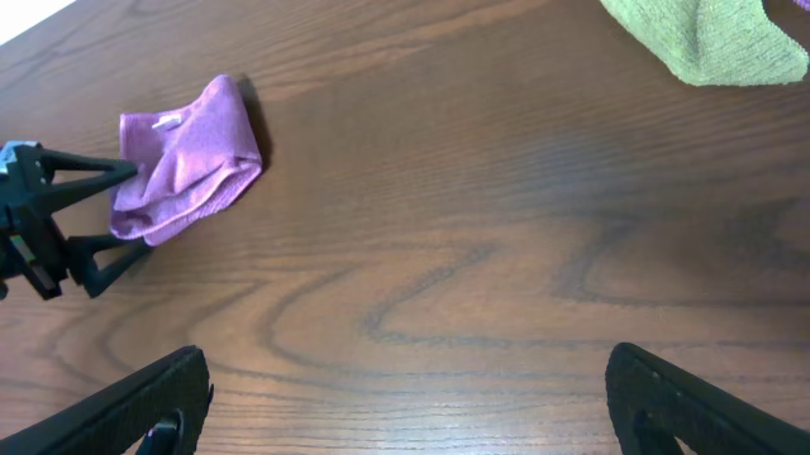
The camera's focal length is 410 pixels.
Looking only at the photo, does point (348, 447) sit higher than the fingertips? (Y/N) N
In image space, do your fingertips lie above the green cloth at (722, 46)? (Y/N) N
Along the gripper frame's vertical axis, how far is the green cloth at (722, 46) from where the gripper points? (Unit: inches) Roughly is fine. Up 3 inches
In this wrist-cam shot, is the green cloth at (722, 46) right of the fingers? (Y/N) Y
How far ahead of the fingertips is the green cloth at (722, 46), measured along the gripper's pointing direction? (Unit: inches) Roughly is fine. Around 7 inches
